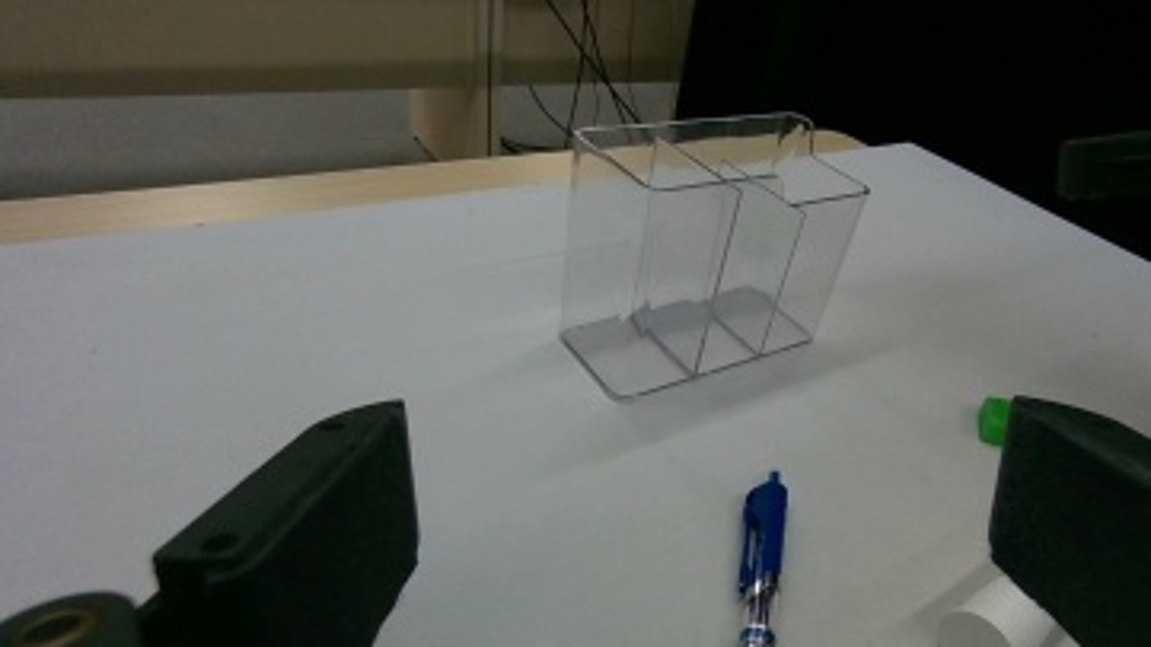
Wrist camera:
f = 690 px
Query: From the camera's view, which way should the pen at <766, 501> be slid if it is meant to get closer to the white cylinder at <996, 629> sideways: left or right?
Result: right
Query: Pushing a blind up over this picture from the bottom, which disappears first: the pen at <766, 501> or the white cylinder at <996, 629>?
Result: the white cylinder
